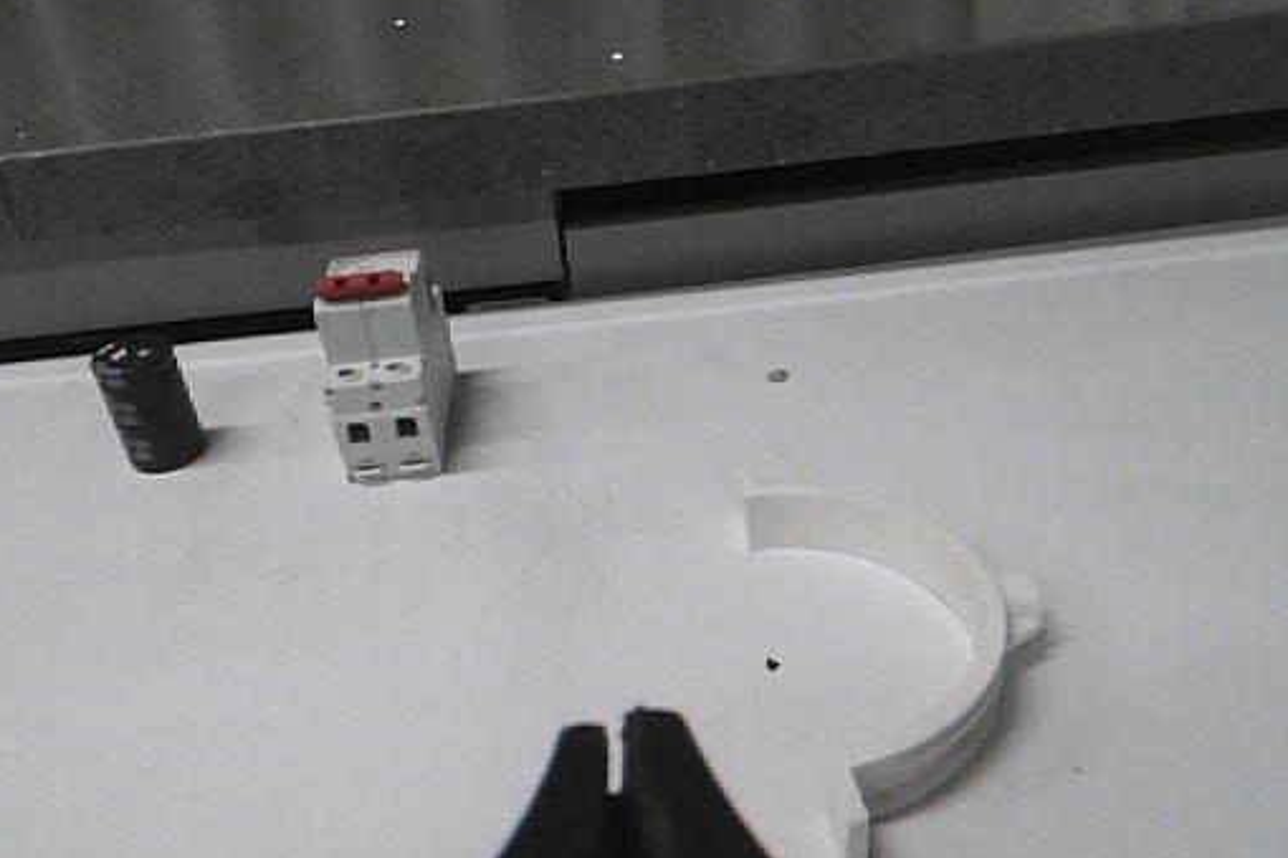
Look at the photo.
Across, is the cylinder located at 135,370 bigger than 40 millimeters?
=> no
